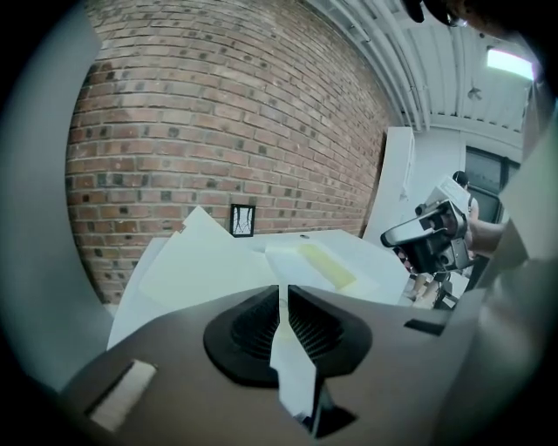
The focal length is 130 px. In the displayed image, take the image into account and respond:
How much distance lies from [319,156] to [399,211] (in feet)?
5.35

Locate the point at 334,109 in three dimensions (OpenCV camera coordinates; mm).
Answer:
(341, -724, 667)

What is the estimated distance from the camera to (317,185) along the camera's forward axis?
802 millimetres

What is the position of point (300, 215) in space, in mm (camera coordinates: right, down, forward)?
(115, -32, 799)

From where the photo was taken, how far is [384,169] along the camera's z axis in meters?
1.14

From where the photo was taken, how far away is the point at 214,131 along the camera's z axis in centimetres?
41.6

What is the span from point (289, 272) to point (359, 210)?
3.860ft

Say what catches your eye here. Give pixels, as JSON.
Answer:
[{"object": "folder", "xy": [201, 266]}]

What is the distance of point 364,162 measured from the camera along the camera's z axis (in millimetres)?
1036

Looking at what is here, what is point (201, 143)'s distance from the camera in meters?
0.41

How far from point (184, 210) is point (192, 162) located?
0.19m

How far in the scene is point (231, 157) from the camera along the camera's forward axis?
0.49m

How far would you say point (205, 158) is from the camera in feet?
1.43

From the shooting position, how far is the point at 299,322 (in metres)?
0.09

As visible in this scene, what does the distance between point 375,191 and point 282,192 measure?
129.4 centimetres

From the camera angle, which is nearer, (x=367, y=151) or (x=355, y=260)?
(x=355, y=260)

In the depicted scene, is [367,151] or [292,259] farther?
[367,151]
